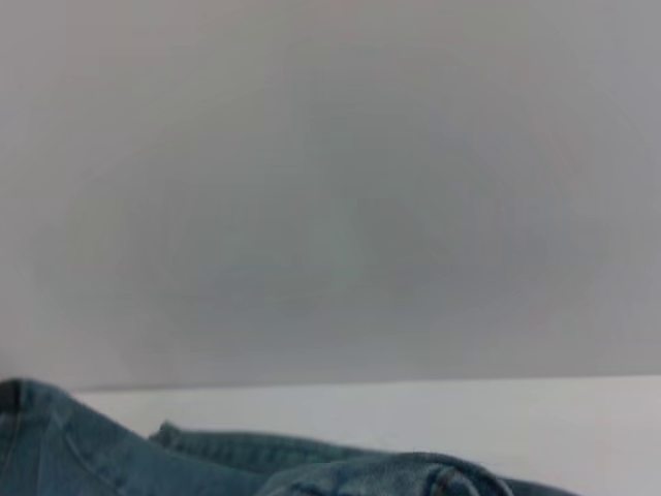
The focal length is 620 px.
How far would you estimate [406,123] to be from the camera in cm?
36.4

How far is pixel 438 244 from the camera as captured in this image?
41.0 centimetres

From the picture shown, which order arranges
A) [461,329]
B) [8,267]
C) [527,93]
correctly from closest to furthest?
[527,93] → [461,329] → [8,267]

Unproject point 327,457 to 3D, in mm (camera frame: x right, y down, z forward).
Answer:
(-7, 143, 433)

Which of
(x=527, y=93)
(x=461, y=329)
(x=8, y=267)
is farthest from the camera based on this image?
(x=8, y=267)

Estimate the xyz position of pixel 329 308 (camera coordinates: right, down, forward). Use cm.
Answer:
(-0.6, 4.7, 49.4)

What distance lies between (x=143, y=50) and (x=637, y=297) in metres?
0.376

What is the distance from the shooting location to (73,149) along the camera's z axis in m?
0.565

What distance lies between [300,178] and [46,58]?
0.255 metres

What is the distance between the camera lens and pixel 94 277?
25.67 inches

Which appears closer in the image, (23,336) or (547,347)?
(547,347)

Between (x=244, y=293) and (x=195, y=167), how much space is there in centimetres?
11.9

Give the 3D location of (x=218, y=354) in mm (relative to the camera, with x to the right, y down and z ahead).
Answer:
(-116, 103, 612)

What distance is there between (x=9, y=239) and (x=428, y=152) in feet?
1.730

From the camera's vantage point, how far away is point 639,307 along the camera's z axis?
371 millimetres

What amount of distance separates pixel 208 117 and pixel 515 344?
268 millimetres

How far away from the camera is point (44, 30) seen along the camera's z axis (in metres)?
0.506

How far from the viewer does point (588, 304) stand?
0.384 meters

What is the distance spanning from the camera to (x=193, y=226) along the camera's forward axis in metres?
0.536

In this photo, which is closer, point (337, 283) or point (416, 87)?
point (416, 87)

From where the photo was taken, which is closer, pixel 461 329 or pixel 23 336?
pixel 461 329

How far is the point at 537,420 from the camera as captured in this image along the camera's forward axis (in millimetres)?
382

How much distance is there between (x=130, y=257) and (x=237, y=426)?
0.195m
